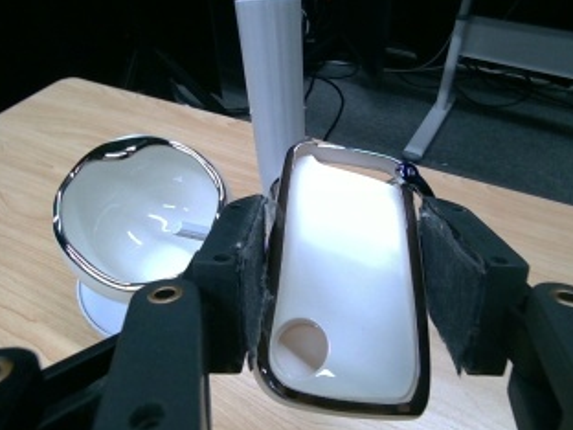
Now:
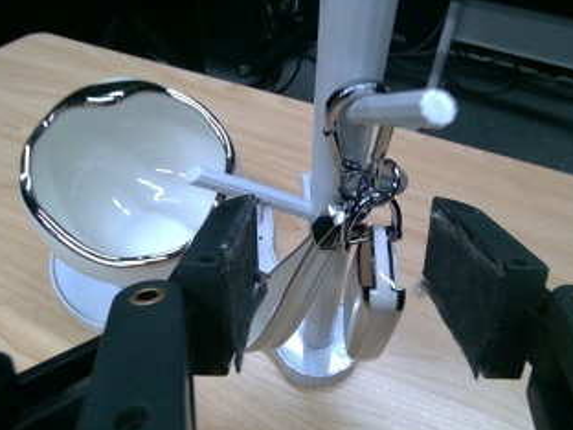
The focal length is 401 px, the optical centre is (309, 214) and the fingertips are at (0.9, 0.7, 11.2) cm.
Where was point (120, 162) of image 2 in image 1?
[133, 202]
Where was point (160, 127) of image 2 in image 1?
[166, 171]
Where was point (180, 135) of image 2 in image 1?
[183, 176]
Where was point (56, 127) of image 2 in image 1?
[80, 177]
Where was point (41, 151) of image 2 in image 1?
[69, 196]
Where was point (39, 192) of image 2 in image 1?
[68, 229]
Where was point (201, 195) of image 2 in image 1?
[201, 227]
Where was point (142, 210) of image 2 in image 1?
[152, 239]
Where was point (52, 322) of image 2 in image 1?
[79, 336]
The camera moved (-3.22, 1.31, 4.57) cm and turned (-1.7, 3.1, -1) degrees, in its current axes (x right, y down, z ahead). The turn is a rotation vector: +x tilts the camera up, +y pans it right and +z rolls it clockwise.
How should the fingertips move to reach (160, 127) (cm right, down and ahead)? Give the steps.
In image 1: (166, 171)
Lens distortion: small
With the camera's turn undone = (166, 171) rotated by (1.7, -3.1, 1) degrees = (141, 155)
Shift in y = 155 − 127 = 28 px
Pixels from centre = 155 − 214 = -59 px
Depth = (focal length × move down − pixels from centre × move ahead) ÷ shift = (401 × 1.31 − (-59) × 4.57) ÷ 28 = (525.31 − (-269.63)) ÷ 28 = 794.94 ÷ 28 = 28.4 cm
Right of the camera = (x − centre x) × depth ÷ focal length = (160 − 309) × 28.4 ÷ 401 = -10.6 cm
Down from the camera = (y − centre y) × depth ÷ focal length = (127 − 214) × 28.4 ÷ 401 = -6.2 cm
Offset = (right, down, depth) − fingertips = (-10.6, -6.2, 28.4) − (0.9, 0.7, 11.2) = (-11.5, -6.9, 17.2) cm
Between the fingers? no
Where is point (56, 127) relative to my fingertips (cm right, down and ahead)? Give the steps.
In image 1: (80, 177)
Lens distortion: small
With the camera's turn undone = (80, 177) rotated by (1.7, -3.1, 1) degrees = (50, 159)
Shift in y = 159 − 127 = 32 px
Pixels from centre = 159 − 214 = -55 px
Depth = (focal length × move down − pixels from centre × move ahead) ÷ shift = (401 × 1.31 − (-55) × 4.57) ÷ 32 = (525.31 − (-251.35)) ÷ 32 = 776.66 ÷ 32 = 24.3 cm
Right of the camera ≈ -15.6 cm
Down from the camera ≈ -5.3 cm
Offset = (right, down, depth) − fingertips = (-15.6, -5.3, 24.3) − (0.9, 0.7, 11.2) = (-16.5, -6.0, 13.1) cm
Between the fingers? no
